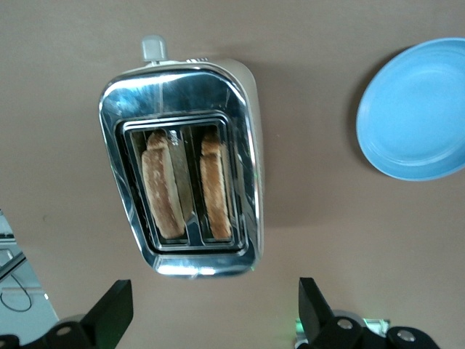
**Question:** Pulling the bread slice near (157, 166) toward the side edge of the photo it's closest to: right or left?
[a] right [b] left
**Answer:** [b] left

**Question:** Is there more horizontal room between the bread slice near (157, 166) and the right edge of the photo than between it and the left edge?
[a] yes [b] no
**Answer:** [a] yes

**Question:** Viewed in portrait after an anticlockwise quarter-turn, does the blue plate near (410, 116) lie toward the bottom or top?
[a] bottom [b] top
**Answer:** [b] top

